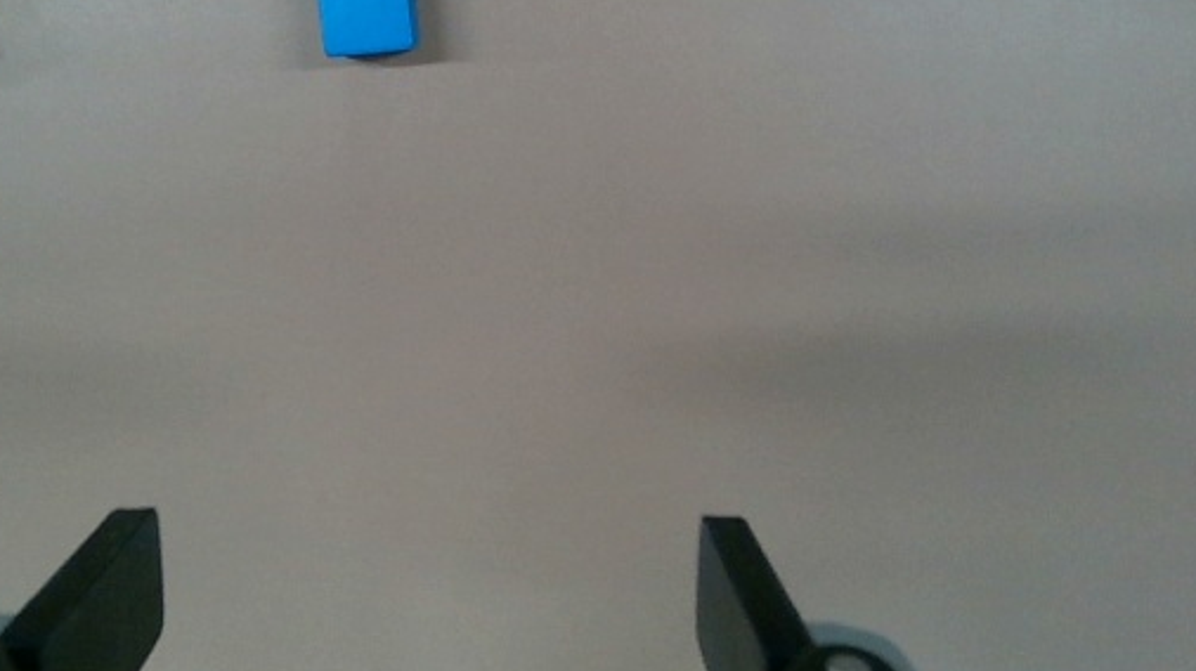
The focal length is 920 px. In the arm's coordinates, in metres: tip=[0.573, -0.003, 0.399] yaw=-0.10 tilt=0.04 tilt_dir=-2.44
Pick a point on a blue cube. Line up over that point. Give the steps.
Blue cube: at (367, 8)
Where the gripper would land: (496, 204)
Error right in the picture ≈ -0.066 m
Error up in the picture ≈ 0.116 m
Picture right, in the arm's axes = (cos(yaw), sin(yaw)) = (cos(-0.10), sin(-0.10)) = (0.995, -0.100)
Picture up, in the arm's axes = (-sin(yaw), cos(yaw)) = (0.100, 0.995)
Move = error right × picture right + error up × picture up = -0.066 × (0.995, -0.100) + 0.116 × (0.100, 0.995) = (-0.054, 0.122) m
Target = tip + move = (0.573, -0.003) + (-0.054, 0.122) = (0.519, 0.119) m
Distance to move = √((-0.054)² + 0.122²) = 0.133 m
Already lined up (within 0.02 m)? 0.133 ≥ 0.02, so no
